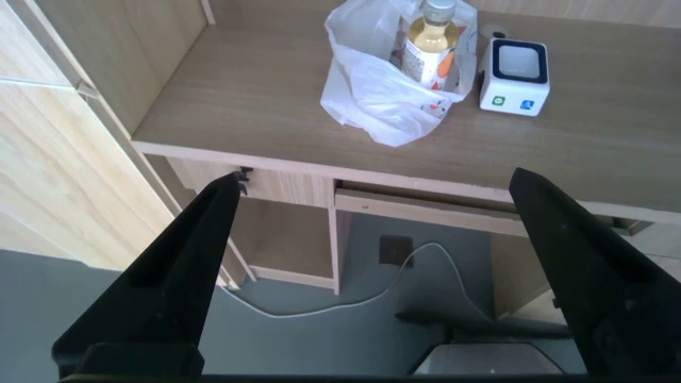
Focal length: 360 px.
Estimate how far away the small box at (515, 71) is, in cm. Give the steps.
True span ≈ 11.7 cm
Edge pixels: (510, 112), (519, 41)
Span in the image = √((519 − 510)² + (112 − 41)²) = 72 px
Distance from the camera = focal length × true span / span in the image = 360 × 11.7 / 72 = 58.5 cm
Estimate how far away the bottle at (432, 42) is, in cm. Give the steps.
True span ≈ 6.2 cm
Edge pixels: (407, 38), (454, 46)
Span in the image = √((454 − 407)² + (46 − 38)²) = 48 px
Distance from the camera = focal length × true span / span in the image = 360 × 6.2 / 48 = 46.5 cm
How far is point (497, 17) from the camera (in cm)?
72.3
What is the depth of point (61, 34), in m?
0.400
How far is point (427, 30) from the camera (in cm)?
45.4
